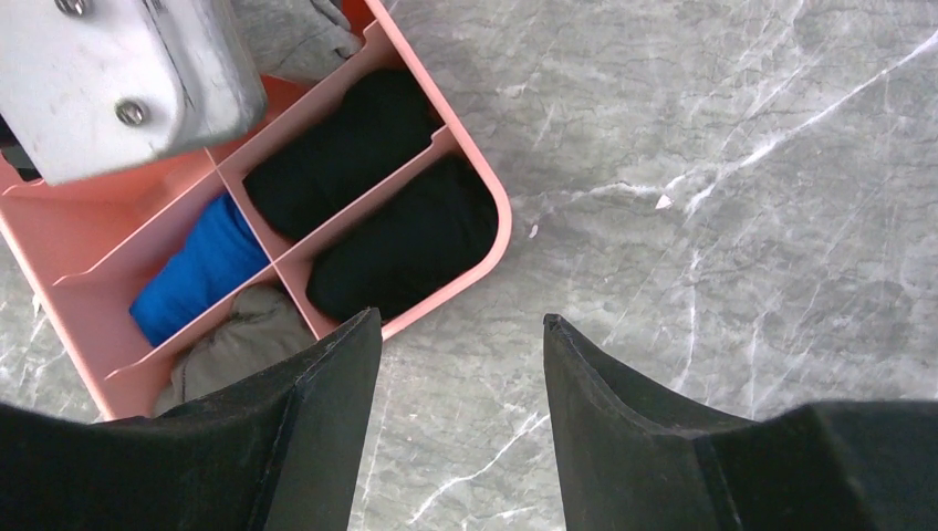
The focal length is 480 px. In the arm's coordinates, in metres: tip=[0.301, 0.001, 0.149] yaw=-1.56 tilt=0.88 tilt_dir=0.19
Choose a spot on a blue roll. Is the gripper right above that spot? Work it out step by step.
Blue roll: at (199, 266)
Spot straight below the gripper: (517, 291)
Gap right in the image: about -0.168 m
Gap up in the image: about 0.016 m
Image right, in the arm's axes = (cos(yaw), sin(yaw)) = (cos(-1.56), sin(-1.56)) = (0.011, -1.000)
Image up, in the arm's axes = (-sin(yaw), cos(yaw)) = (1.000, 0.011)
Move = gap right * image right + gap up * image up = -0.168 * (0.011, -1.000) + 0.016 * (1.000, 0.011) = (0.014, 0.168) m
Target = tip + move = (0.301, 0.001) + (0.014, 0.168) = (0.315, 0.169) m
Length of the move = sqrt(0.014^2 + 0.168^2) = 0.169 m
Lined up (within 0.02 m)? 0.169 >= 0.02, so no
